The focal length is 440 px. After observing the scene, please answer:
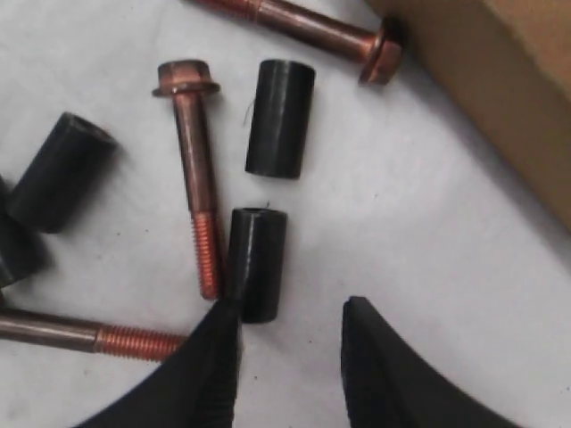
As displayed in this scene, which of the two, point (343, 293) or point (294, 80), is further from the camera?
point (343, 293)

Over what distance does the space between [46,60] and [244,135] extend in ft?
0.23

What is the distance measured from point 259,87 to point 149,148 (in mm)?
44

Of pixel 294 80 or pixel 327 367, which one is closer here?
pixel 294 80

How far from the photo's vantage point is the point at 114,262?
0.15 m

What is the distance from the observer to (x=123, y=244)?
0.500ft

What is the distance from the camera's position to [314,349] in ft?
0.52

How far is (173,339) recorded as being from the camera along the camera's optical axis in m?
0.15

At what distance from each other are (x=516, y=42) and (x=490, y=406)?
0.429ft

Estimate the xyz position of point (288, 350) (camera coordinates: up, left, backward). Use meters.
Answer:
(-0.056, 0.000, -0.159)

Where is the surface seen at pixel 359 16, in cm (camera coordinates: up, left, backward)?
(5.9, -2.3, -14.5)

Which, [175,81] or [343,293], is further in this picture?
[343,293]

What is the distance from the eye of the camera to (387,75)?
136mm

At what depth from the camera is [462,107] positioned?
0.474ft

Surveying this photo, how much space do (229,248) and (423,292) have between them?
0.07 m

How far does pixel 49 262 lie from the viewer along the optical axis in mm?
152

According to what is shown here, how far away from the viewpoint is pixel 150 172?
0.492ft
